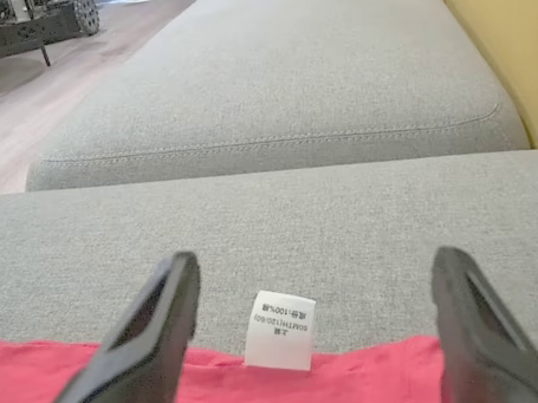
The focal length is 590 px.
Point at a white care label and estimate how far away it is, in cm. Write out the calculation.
Position in the image: (282, 322)
Edges: (276, 368), (286, 294)
Size in pixels = sqrt((286 - 276)^2 + (368 - 294)^2) = 75 px
Physical size: about 3.0 cm
Depth = focal length * physical size / size in pixels = 590 * 3.0 / 75 = 23.6 cm
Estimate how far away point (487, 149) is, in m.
0.579
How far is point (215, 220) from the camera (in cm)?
36.6
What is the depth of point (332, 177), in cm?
40.3
